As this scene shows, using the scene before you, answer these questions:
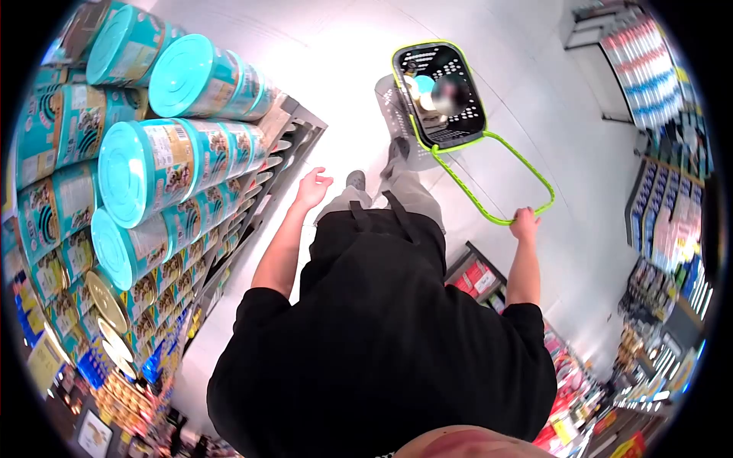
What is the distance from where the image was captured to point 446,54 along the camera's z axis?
863 millimetres

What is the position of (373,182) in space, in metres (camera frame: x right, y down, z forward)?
(0.070, -0.285, 1.436)

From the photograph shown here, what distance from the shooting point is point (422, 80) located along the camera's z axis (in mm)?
1076

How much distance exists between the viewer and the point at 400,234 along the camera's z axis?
528 mm

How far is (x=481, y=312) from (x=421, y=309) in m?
0.094

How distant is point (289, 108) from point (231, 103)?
0.193 meters

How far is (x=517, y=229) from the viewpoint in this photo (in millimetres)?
598

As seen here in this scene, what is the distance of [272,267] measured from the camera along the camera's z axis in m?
0.432

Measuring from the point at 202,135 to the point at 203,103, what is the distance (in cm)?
5.2

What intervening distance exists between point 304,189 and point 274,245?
157 mm

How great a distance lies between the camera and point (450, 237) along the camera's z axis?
1.658 metres

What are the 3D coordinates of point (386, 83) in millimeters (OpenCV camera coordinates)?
(143, -874, 1220)

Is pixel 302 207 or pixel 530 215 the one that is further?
pixel 530 215

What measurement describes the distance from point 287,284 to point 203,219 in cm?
22.3

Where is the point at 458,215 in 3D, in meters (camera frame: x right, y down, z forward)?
(0.681, -0.095, 1.576)

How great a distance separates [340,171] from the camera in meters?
1.411

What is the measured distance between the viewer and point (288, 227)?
486 millimetres

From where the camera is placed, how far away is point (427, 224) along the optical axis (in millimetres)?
621

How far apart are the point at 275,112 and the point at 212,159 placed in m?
0.274
